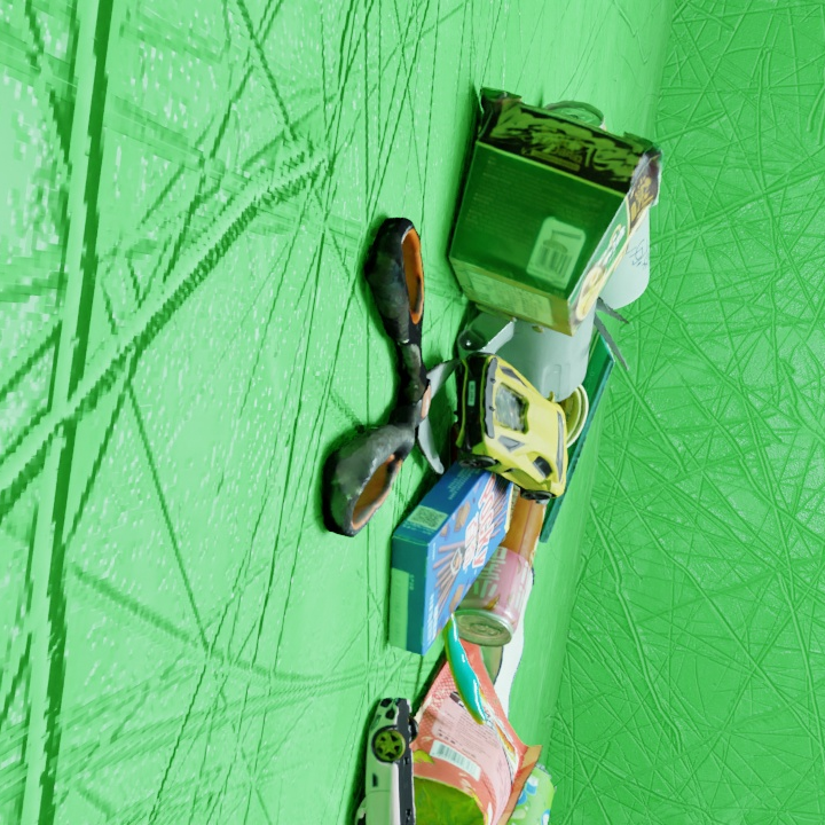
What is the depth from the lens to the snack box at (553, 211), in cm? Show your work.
Edges: (582, 121), (518, 319)
True size across the line of sight ≈ 12.9 cm
Size in the image = sqrt((582 - 518)^2 + (319 - 121)^2) = 208 px
Focal length ≈ 1050 px
Depth = focal length * true size / size in the image = 1050 * 12.9 / 208 = 65.1 cm
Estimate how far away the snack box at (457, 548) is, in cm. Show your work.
Edges: (498, 476), (388, 644)
True size across the line of sight ≈ 13.1 cm
Size in the image = sqrt((498 - 388)^2 + (644 - 476)^2) = 201 px
Depth = focal length * true size / size in the image = 1050 * 13.1 / 201 = 68.4 cm
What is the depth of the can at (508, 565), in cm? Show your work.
Edges: (546, 502), (472, 642)
True size across the line of sight ≈ 13.2 cm
Size in the image = sqrt((546 - 472)^2 + (642 - 502)^2) = 158 px
Depth = focal length * true size / size in the image = 1050 * 13.2 / 158 = 87.7 cm
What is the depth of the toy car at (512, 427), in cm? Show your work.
Edges: (470, 355), (559, 495)
True size across the line of sight ≈ 10.8 cm
Size in the image = sqrt((559 - 470)^2 + (495 - 355)^2) = 166 px
Depth = focal length * true size / size in the image = 1050 * 10.8 / 166 = 68.3 cm
